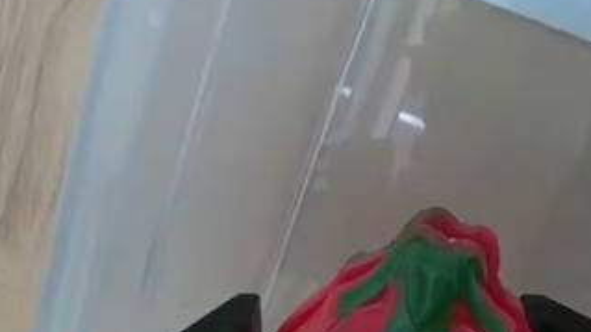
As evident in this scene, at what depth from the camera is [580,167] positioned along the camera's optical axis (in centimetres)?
11.1

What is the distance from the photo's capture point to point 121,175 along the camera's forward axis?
0.137m

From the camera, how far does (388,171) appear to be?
0.396 ft

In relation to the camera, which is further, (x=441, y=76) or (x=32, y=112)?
(x=32, y=112)

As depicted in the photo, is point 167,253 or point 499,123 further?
point 167,253

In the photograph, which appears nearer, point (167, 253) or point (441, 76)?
point (441, 76)

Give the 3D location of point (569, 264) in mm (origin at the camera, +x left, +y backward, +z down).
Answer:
(-54, -114, 19)

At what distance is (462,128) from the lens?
116mm

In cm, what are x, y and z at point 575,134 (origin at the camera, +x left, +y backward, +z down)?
(-5.3, -11.0, -0.6)

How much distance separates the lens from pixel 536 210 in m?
0.114

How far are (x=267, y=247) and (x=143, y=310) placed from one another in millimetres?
35

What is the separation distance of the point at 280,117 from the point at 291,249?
2.8 cm

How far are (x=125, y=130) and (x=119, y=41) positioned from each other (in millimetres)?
19

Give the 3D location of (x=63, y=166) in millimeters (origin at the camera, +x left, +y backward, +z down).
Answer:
(52, -140, 0)

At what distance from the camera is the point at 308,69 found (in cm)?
12.2

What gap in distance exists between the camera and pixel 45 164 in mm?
141

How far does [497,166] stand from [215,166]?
0.058 m

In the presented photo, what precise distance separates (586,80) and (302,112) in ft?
0.178

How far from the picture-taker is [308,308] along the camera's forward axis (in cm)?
8.6

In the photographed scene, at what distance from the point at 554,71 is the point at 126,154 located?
0.295 ft

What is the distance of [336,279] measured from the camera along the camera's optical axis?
87mm
